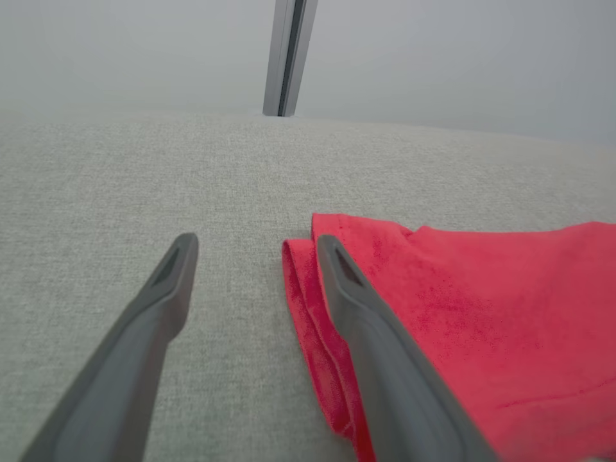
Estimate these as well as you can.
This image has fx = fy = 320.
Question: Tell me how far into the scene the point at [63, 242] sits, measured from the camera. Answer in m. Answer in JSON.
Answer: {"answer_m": 0.143}

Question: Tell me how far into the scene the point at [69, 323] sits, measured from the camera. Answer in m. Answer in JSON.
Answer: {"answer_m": 0.116}

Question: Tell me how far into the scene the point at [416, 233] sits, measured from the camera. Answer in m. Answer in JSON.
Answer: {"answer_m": 0.189}

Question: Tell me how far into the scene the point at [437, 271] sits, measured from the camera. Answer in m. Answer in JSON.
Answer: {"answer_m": 0.163}

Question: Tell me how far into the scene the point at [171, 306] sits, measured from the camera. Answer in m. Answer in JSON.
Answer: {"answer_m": 0.076}

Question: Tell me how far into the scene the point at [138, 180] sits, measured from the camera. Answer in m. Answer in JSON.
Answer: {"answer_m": 0.187}

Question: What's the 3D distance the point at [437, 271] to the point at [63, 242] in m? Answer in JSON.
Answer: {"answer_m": 0.187}

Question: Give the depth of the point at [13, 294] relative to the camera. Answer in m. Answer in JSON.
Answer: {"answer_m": 0.118}

